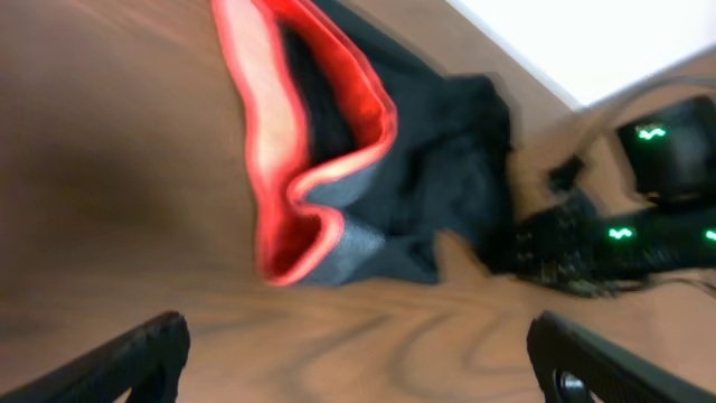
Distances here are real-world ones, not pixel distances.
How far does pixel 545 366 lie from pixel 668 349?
0.926 meters

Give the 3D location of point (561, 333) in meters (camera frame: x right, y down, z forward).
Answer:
(0.045, 0.030, 0.082)

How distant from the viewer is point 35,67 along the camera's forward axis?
0.628ft

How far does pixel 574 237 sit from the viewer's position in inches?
12.52

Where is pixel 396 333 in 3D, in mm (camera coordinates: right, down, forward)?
(29, 106, 295)

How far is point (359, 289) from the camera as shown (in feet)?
0.934

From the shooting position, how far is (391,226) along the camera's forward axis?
323 mm

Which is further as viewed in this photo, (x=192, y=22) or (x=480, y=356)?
(x=480, y=356)

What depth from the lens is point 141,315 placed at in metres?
0.186

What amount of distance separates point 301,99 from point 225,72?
0.064 meters

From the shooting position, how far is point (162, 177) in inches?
8.49

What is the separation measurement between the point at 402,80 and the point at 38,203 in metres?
0.356

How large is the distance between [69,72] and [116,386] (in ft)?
0.678

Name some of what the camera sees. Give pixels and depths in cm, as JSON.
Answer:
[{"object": "waistband", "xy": [270, 134], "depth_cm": 27.4}]

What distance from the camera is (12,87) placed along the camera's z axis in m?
0.182

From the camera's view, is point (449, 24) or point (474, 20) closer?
point (449, 24)

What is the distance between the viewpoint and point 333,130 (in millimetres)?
316

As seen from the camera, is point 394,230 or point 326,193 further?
point 394,230
